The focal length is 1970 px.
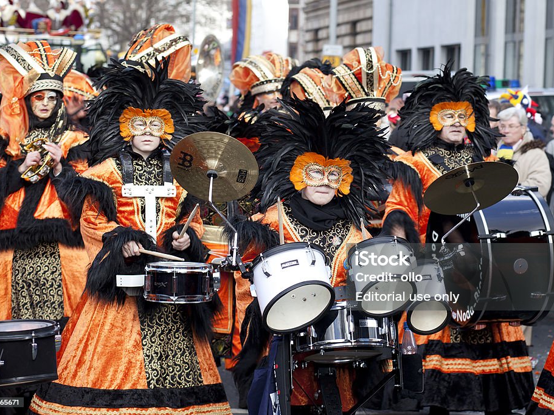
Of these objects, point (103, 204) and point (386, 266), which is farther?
point (103, 204)

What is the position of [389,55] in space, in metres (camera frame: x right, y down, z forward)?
(3.40, -4.60, 59.63)

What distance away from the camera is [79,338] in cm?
1042

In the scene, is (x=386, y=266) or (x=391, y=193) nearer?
(x=386, y=266)

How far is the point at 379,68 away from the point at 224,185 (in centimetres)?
597

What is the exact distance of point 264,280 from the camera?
28.5ft

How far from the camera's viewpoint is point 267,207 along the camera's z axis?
1032 centimetres

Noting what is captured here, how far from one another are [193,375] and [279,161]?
124cm

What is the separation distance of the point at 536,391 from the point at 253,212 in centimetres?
192

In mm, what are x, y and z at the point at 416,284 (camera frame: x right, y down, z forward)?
(662, 365, 9323)

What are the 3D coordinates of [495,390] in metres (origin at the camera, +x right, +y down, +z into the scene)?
(1.35, 1.14, 12.22)

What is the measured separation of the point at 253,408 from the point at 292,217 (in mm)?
1161

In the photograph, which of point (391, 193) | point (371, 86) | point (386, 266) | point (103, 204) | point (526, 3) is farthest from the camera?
point (526, 3)

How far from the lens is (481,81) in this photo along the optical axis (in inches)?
535

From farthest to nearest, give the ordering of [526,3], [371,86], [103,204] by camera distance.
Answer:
[526,3]
[371,86]
[103,204]

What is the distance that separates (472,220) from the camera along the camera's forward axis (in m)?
11.4

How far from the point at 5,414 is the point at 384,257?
9.05 feet

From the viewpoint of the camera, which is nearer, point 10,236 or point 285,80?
point 10,236

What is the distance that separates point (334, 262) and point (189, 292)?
76 centimetres

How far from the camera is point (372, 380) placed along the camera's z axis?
994 cm

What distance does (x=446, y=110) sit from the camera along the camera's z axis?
13202 millimetres

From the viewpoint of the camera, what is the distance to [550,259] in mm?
10994

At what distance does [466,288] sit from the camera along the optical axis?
11.3 meters
